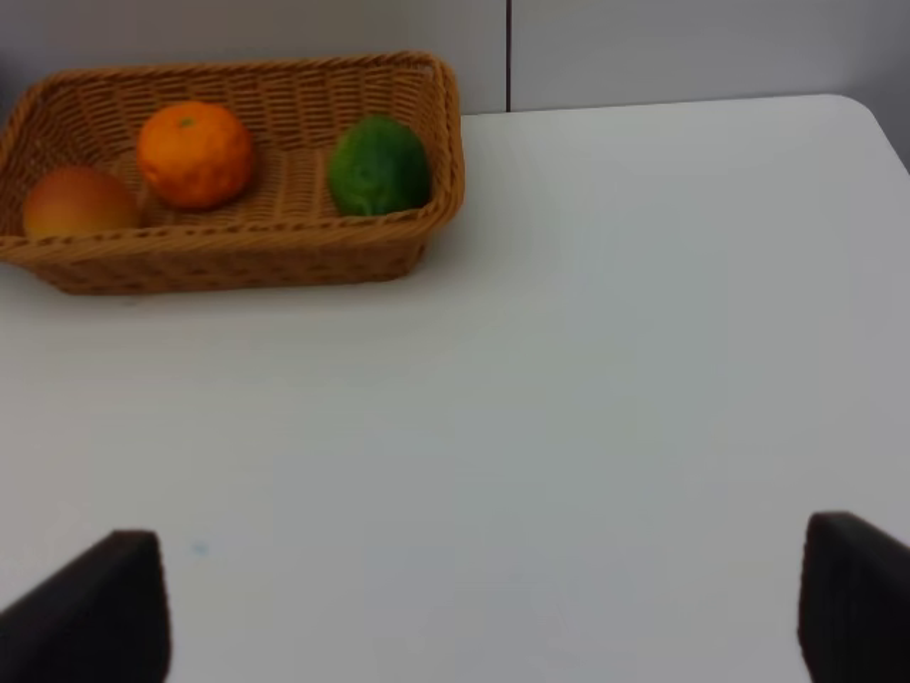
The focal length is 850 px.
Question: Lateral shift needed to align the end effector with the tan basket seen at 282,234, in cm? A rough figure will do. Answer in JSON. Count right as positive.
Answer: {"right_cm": -10}

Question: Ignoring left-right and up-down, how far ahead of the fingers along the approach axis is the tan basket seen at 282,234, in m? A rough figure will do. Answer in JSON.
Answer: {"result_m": 0.37}

